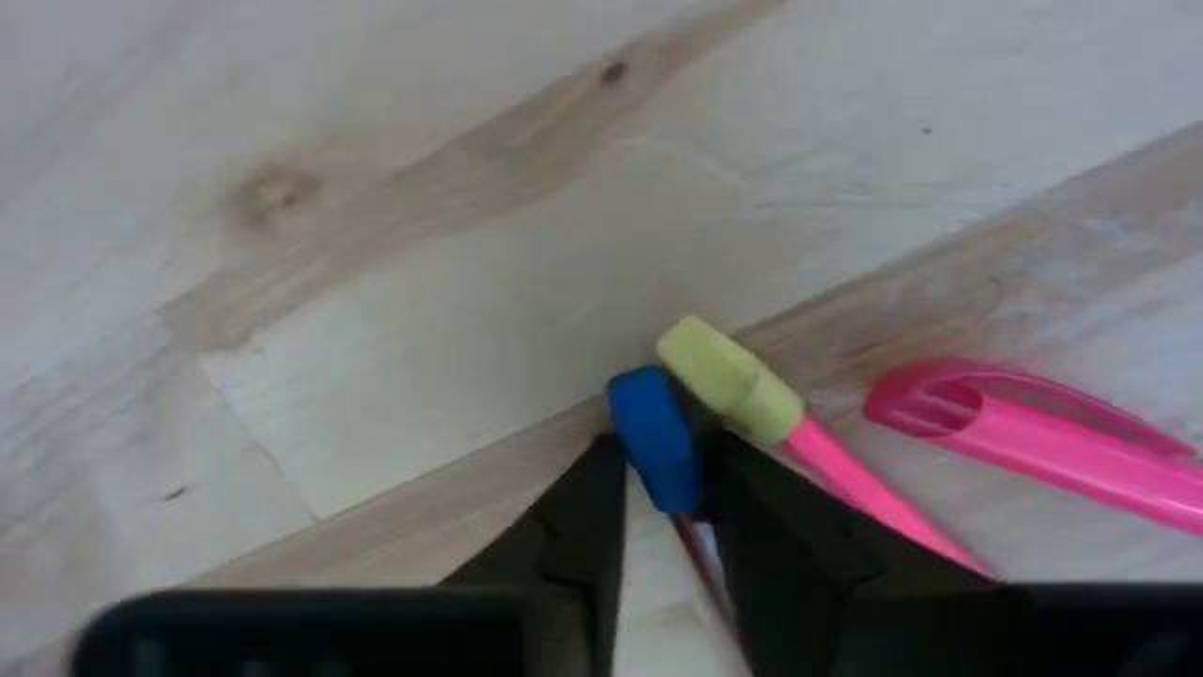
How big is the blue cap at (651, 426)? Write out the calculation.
Real size ≈ 2.5 cm
Opposite edges: (630, 370), (685, 513)
Size in pixels = √((685 − 630)² + (513 − 370)²) = 153 px
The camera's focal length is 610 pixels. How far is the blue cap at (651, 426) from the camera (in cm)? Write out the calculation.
Distance from the camera = focal length × real size ÷ size in pixels = 610 × 2.5 ÷ 153 = 10.0 cm
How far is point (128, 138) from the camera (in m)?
0.084
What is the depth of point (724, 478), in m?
0.091
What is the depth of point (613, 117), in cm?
7.9
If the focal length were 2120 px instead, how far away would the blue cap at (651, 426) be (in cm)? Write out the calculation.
Distance from the camera = focal length × real size ÷ size in pixels = 2120 × 2.5 ÷ 153 = 34.6 cm
